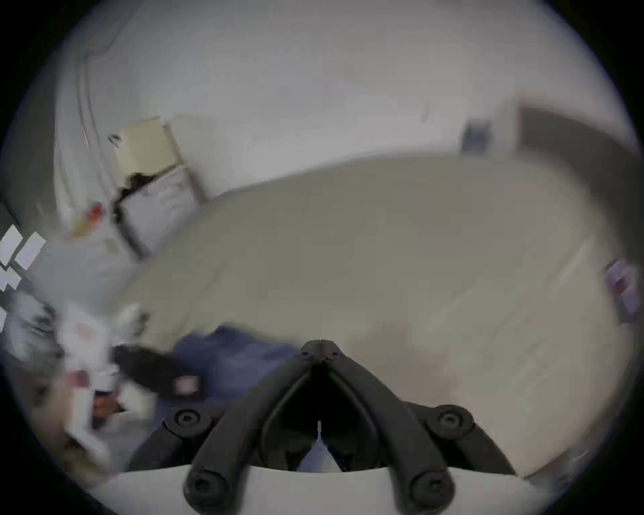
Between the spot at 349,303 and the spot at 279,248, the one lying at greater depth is the spot at 279,248.
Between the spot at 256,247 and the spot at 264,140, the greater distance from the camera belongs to the spot at 264,140.
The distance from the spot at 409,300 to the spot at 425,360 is 0.087 m.
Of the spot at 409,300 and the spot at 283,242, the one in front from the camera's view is the spot at 409,300.
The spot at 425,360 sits 0.176 m from the camera.
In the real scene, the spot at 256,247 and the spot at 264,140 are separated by 0.893 m, point to point.
